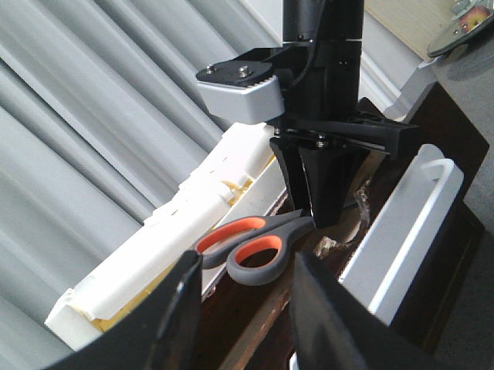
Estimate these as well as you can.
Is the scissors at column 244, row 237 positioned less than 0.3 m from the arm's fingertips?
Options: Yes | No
Yes
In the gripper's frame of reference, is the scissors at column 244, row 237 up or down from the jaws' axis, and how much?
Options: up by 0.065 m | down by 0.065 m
down by 0.065 m
